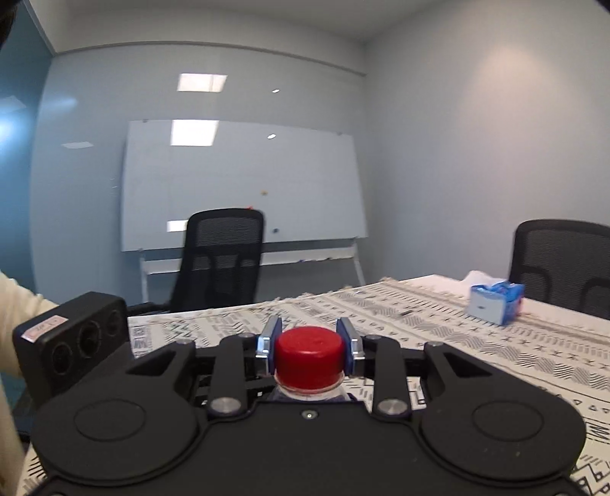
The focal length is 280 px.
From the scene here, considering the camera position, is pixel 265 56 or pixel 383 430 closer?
pixel 383 430

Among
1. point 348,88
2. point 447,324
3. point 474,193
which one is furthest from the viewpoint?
point 348,88

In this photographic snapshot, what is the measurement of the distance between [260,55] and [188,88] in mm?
678

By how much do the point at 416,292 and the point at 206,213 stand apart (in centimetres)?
86.9

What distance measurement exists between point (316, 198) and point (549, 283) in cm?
165.3

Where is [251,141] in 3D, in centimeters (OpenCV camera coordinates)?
(-40.2, -79.6, 190.1)

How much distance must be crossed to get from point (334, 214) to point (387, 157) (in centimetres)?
67.1

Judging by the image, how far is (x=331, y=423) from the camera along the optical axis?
5.3cm

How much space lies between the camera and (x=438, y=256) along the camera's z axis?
183.5cm

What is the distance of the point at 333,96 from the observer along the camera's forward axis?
2.21 m

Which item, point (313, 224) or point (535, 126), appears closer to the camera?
point (535, 126)

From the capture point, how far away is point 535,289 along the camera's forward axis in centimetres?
71.2

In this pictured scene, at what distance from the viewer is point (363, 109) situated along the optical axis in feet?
7.66

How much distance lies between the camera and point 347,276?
2.25 m

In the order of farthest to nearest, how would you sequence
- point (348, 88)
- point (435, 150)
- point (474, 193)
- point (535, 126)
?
point (348, 88)
point (435, 150)
point (474, 193)
point (535, 126)

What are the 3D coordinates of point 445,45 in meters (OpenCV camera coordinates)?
(1.011, -1.528, 1.496)

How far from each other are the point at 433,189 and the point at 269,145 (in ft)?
3.97

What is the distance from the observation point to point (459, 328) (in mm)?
531

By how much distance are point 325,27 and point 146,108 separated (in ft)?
5.78

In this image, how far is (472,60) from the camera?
134.2 centimetres

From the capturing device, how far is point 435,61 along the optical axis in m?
1.62

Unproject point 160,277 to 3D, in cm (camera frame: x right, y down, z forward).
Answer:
(-93.4, 14.9, 163.8)
